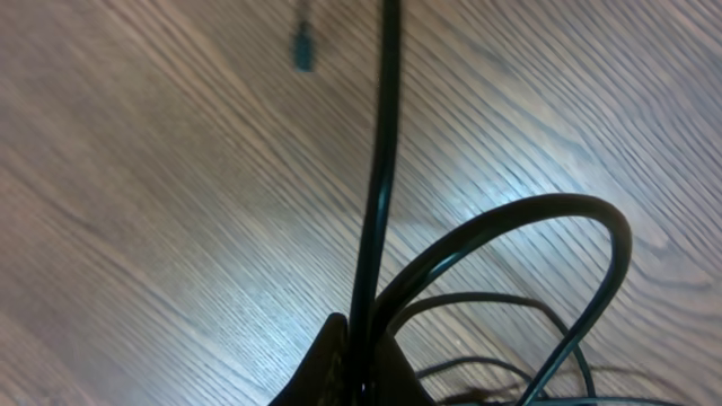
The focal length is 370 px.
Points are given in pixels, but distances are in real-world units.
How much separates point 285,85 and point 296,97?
0.034 ft

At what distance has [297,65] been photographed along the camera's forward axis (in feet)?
0.77

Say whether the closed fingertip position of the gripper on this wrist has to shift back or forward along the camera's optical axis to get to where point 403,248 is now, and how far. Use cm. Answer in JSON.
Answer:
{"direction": "forward", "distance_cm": 15.4}

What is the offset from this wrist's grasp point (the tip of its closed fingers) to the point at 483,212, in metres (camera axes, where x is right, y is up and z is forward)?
(0.080, 0.028, 0.143)

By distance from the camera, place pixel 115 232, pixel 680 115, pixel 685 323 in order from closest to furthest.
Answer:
pixel 680 115
pixel 685 323
pixel 115 232

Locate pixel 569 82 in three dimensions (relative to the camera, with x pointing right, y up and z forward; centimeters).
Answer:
(12.4, 7.2, 21.8)

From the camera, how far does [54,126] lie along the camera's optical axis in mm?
267

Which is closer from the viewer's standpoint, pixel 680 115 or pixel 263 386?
pixel 680 115

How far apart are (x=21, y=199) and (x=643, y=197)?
44.3cm

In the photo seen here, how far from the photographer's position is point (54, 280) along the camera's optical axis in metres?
0.29

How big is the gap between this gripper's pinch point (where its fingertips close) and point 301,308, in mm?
184

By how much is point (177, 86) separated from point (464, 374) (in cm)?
28.5

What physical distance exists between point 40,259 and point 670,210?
0.46 m

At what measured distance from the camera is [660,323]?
23.8cm

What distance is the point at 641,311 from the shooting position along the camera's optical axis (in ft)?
0.78

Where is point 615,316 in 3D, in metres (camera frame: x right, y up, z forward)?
(0.168, -0.075, 0.241)

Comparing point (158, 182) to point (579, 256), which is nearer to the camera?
point (579, 256)

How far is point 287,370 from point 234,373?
4.4cm

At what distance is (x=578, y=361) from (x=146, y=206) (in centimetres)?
32.7

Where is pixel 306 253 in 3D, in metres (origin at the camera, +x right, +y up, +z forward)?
(-0.040, -0.035, 0.260)

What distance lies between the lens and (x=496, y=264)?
0.801 feet

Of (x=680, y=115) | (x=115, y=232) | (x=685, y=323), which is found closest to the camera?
(x=680, y=115)

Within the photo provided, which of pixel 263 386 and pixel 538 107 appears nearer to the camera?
pixel 538 107

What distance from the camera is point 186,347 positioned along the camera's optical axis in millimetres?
290

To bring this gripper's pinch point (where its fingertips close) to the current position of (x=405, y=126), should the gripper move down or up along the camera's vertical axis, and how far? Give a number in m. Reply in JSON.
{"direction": "up", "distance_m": 0.083}

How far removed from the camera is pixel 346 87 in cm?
23.5

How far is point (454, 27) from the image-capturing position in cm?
22.0
